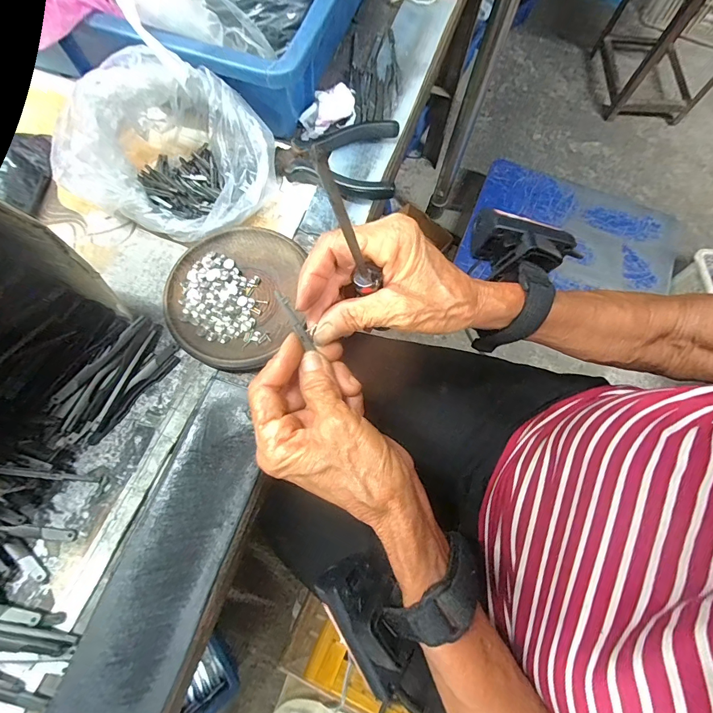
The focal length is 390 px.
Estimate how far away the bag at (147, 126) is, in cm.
29.7
